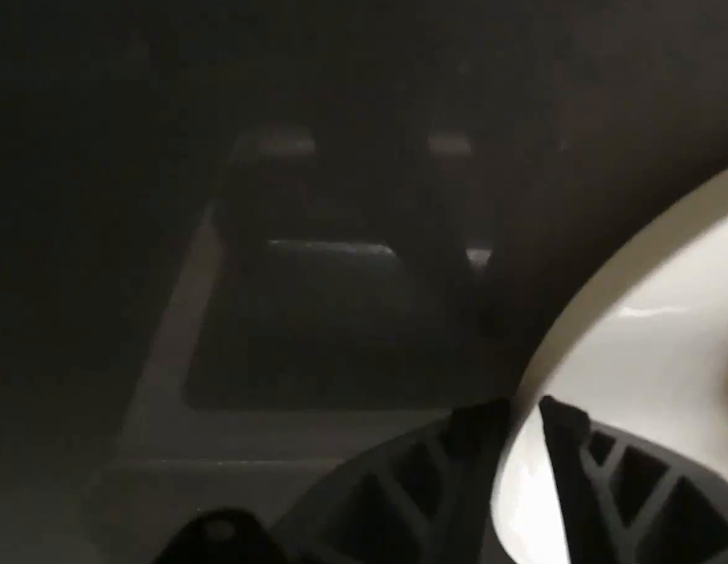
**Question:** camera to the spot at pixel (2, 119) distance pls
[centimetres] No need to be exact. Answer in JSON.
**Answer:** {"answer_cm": 9}

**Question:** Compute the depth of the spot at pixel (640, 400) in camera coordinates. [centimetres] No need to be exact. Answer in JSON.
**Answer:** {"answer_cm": 12}

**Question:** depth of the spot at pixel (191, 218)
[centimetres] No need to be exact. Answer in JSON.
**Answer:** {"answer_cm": 10}

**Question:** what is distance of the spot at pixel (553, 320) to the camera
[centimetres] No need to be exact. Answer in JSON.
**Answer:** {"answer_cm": 12}

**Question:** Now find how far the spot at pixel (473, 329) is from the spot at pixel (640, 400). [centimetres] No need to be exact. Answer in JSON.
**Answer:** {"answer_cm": 4}

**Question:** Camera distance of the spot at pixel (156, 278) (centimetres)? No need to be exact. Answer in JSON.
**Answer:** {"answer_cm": 11}

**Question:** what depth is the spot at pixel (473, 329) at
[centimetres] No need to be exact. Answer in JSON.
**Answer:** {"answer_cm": 12}

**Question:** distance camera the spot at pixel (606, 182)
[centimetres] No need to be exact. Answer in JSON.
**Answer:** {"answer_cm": 10}

